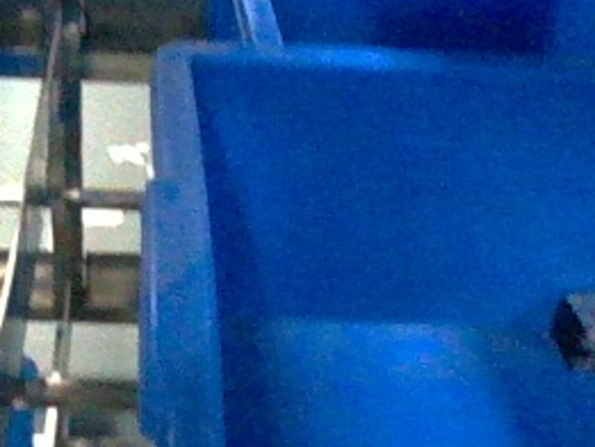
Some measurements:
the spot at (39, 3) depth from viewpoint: 95 cm
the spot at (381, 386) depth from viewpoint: 53 cm
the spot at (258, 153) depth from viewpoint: 49 cm
